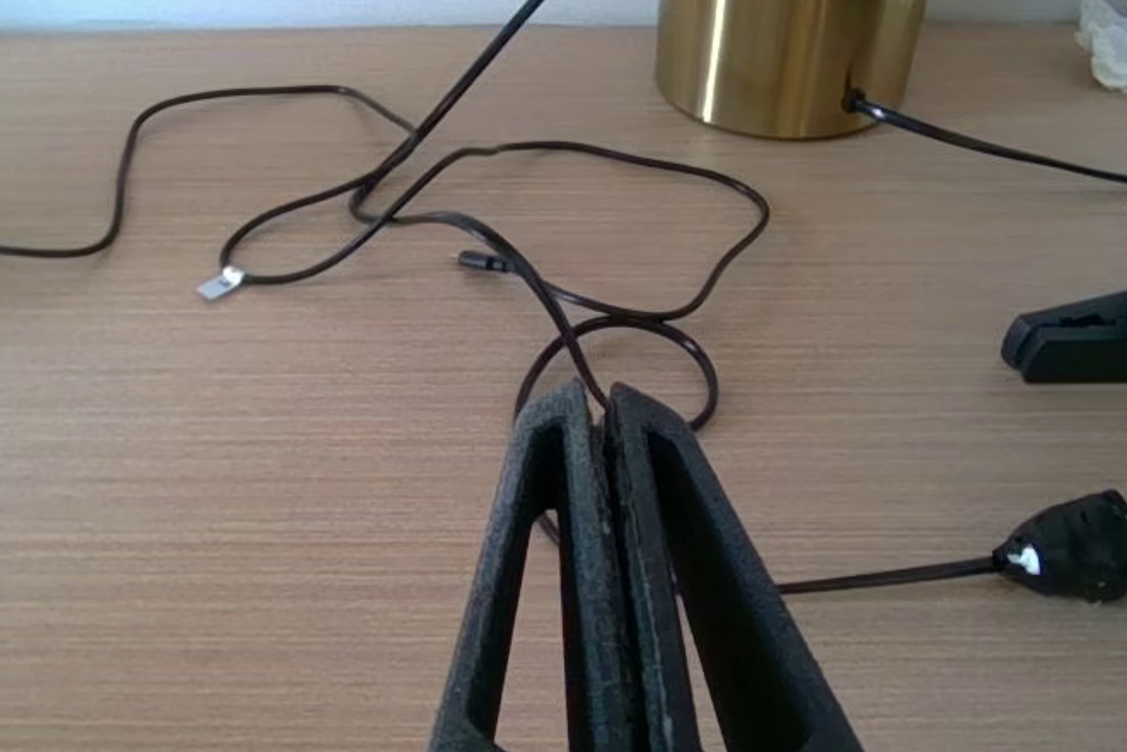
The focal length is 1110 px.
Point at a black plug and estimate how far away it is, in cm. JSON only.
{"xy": [1081, 553], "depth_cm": 33.1}
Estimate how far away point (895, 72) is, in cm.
49.7
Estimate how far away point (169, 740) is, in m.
0.304
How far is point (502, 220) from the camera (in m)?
0.468
